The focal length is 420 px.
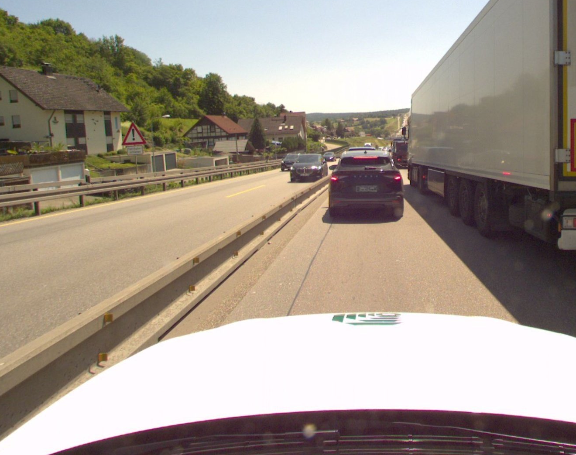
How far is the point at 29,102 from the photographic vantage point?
49209 mm

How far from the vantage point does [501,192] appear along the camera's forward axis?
629 cm

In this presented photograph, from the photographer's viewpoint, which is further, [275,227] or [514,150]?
[275,227]

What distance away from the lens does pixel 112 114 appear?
60386 millimetres

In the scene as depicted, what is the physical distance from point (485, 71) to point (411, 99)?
36.5ft

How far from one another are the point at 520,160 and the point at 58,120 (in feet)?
185

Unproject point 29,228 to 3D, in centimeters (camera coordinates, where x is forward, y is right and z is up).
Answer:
(1137, -591, 10)

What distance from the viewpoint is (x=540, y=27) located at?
4155 mm

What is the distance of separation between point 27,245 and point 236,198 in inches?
314

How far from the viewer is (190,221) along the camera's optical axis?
430 inches

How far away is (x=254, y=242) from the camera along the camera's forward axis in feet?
23.3

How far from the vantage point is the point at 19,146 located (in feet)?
149

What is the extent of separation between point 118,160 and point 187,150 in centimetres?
2323

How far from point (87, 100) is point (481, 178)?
59.7 metres

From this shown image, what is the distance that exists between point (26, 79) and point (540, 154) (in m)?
59.9

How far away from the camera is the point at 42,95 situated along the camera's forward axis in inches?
2026

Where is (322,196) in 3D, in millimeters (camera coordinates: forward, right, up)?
(15620, 1398, 1152)

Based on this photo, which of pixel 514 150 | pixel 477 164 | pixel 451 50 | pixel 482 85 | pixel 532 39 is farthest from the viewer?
pixel 451 50

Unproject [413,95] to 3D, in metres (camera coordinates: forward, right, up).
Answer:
(16.24, 5.21, 5.31)

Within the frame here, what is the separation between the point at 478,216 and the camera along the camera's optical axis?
780cm

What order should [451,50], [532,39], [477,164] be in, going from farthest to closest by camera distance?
[451,50]
[477,164]
[532,39]

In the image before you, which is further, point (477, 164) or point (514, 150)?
point (477, 164)

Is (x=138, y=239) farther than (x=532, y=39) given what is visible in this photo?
Yes
